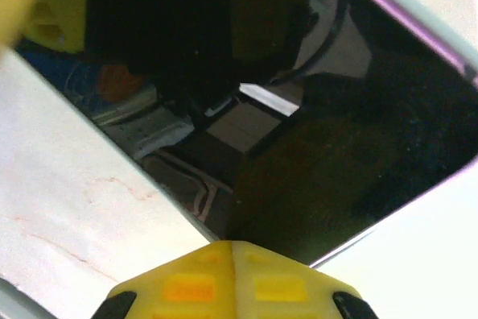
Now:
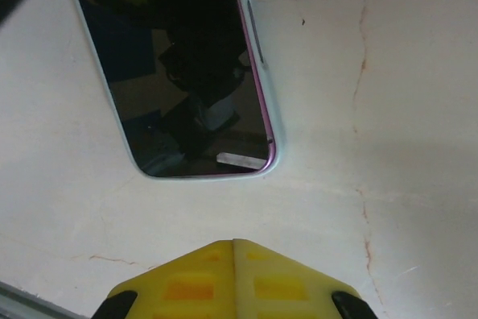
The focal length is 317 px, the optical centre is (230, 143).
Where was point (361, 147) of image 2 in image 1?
out of view
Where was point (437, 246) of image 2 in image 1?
out of view
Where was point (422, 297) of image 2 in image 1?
out of view
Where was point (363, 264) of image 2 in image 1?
out of view
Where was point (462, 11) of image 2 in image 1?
out of view
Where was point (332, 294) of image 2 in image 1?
on the gripper
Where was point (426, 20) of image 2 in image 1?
out of view
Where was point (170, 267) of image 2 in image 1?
on the gripper
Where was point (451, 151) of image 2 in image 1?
out of view
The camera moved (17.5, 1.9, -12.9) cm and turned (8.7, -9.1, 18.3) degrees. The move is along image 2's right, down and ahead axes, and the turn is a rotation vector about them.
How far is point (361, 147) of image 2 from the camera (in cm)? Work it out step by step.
In image 1: out of view, so can't triangulate
Depth ≈ 11.5 cm
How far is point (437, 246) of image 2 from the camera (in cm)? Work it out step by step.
In image 1: out of view, so can't triangulate
Depth ≈ 11.6 cm
